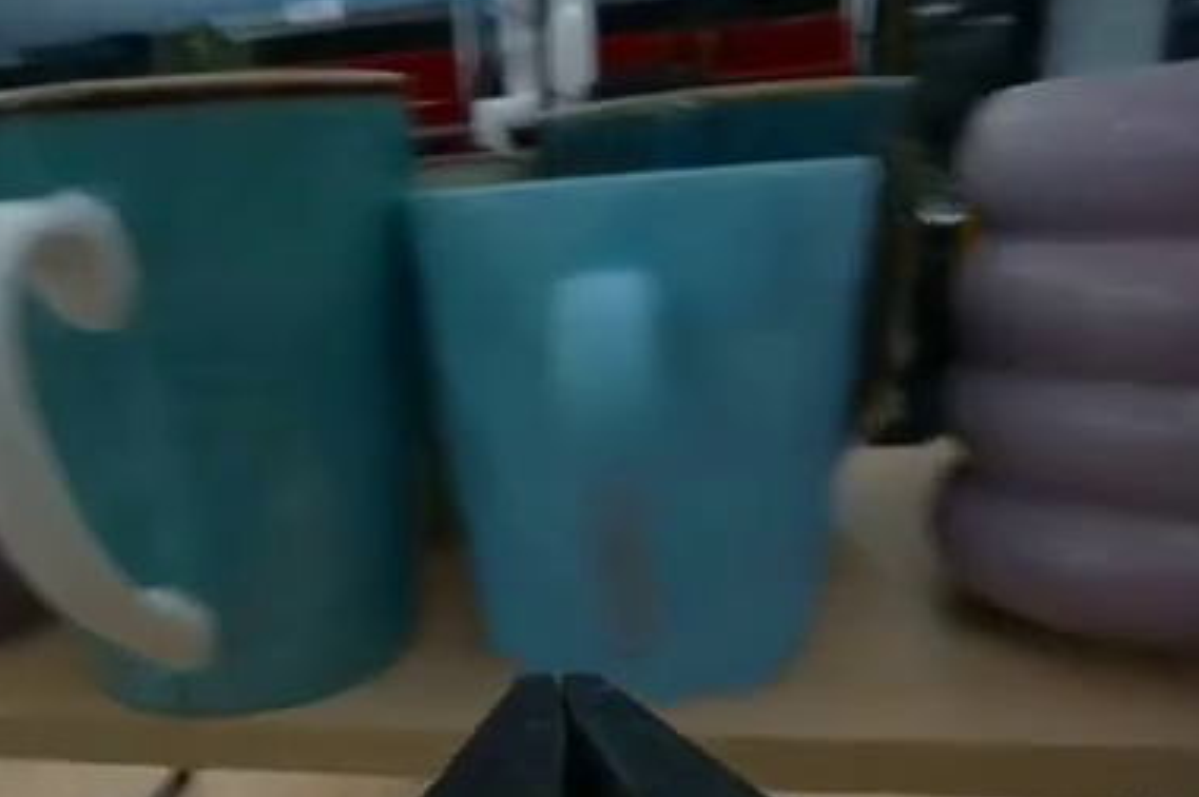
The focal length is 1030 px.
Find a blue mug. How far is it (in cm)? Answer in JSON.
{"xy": [650, 403], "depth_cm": 17.1}
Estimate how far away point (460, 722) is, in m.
0.205
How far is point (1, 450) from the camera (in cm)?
15.1
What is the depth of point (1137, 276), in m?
0.177
